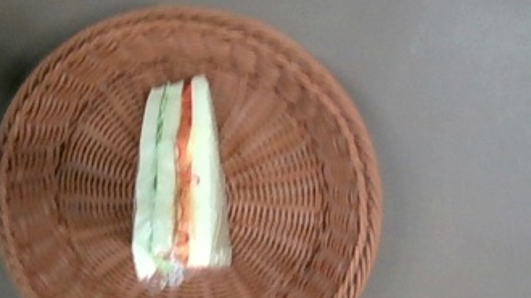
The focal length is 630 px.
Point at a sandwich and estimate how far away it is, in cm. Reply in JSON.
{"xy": [182, 234], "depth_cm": 39.5}
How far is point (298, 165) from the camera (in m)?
0.487
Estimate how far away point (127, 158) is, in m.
0.491
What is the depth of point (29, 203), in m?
0.488
